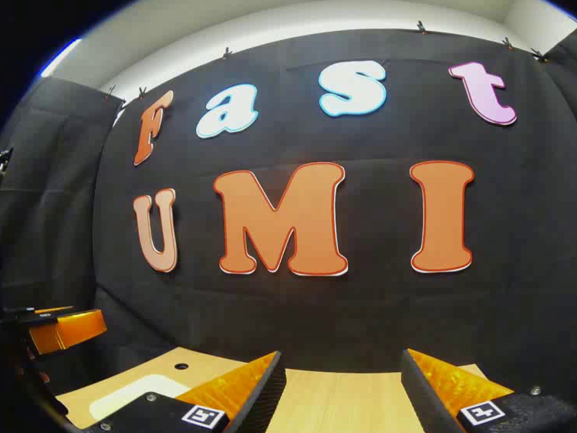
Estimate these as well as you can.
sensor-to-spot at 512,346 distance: 40.8 cm
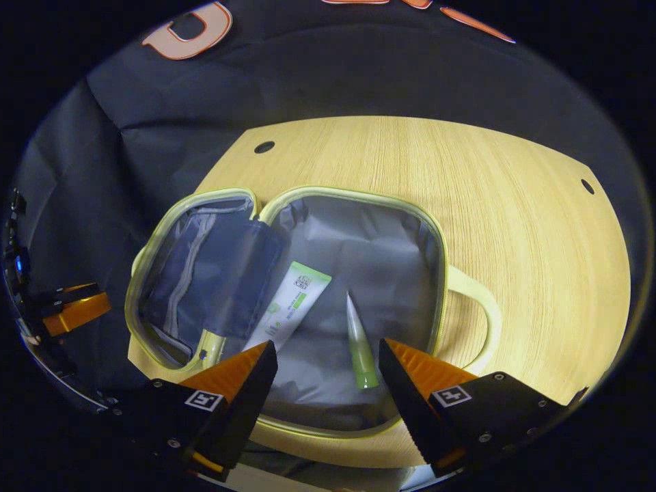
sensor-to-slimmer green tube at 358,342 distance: 22.0 cm
